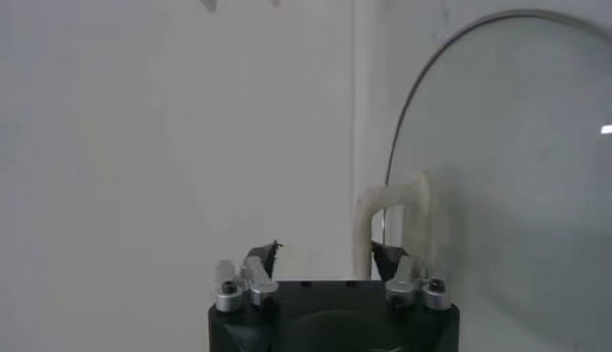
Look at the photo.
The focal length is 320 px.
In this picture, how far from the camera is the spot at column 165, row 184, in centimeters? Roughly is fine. 53cm
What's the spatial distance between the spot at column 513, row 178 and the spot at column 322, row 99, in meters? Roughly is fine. 0.42m
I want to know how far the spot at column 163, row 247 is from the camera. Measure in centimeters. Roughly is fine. 54cm
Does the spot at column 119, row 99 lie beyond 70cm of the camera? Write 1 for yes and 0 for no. 0
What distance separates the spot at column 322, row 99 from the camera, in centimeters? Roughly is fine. 55cm
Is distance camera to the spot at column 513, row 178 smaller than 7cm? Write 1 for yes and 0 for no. 0
